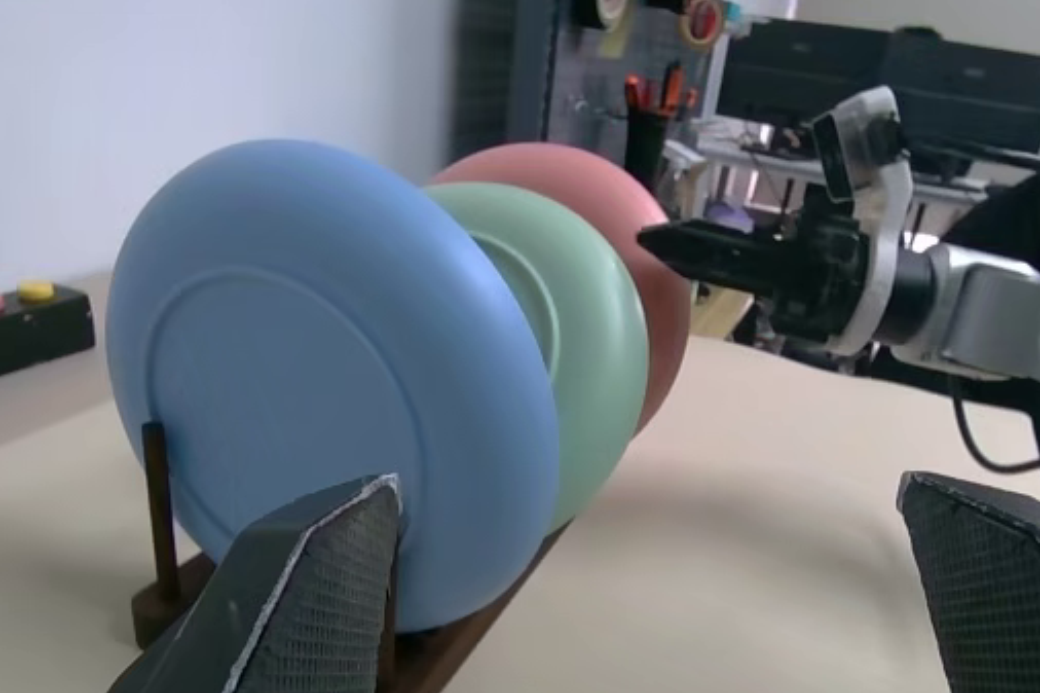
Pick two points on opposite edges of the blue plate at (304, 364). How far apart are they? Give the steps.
Real size ≈ 15.5 cm
Edges: (112, 292), (558, 460)
Apparent size = √((558 − 112)² + (460 − 292)²) = 477 px
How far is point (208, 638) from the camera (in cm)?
6.4
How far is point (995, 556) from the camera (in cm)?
8.1
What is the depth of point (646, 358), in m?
0.348
